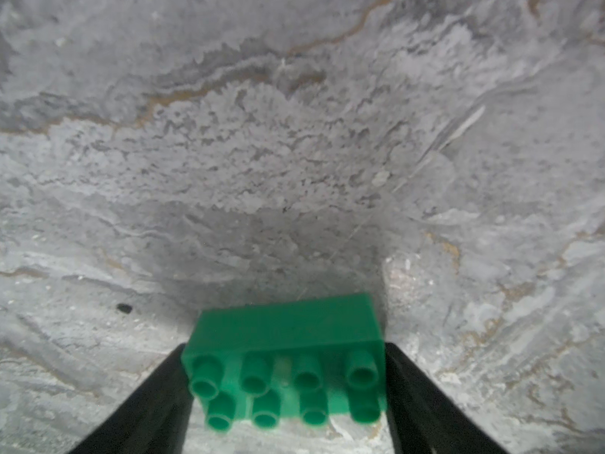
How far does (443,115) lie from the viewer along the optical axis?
69 mm

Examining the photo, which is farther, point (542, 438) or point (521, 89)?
point (542, 438)

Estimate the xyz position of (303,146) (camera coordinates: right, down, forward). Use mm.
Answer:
(0, -22, 73)

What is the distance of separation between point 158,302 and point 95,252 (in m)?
0.027

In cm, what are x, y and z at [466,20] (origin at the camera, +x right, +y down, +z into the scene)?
(3.9, -4.6, 6.1)

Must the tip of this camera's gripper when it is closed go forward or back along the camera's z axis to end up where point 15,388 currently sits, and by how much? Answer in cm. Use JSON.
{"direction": "forward", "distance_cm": 2.1}

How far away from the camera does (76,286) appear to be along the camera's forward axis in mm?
93

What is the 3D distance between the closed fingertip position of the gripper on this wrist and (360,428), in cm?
6.1

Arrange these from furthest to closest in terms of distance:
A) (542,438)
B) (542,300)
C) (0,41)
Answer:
(542,438) → (542,300) → (0,41)

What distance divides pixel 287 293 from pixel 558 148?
8.9 centimetres

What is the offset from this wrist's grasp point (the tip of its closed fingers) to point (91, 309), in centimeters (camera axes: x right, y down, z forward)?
(-7.9, -1.6, 0.1)

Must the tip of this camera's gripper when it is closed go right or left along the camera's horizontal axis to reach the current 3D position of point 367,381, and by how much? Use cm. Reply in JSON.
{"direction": "right", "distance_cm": 2.4}

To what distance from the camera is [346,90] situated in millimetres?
67

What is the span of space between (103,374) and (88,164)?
9.3 centimetres

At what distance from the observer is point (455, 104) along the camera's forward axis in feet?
0.224

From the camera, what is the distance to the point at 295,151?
0.240 feet

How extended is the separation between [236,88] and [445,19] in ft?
0.176

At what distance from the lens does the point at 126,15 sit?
59 mm

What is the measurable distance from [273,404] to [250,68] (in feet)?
0.309

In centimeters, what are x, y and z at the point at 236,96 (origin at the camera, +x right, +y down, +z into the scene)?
(-1.8, -3.3, 6.7)

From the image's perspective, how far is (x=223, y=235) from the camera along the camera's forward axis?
84 millimetres

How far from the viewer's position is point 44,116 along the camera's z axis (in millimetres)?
69

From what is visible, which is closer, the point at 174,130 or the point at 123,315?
the point at 174,130

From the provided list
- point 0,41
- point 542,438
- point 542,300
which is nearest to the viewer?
point 0,41

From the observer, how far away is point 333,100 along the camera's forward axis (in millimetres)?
68

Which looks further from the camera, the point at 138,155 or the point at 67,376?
the point at 67,376

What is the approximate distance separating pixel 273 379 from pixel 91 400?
0.106 meters
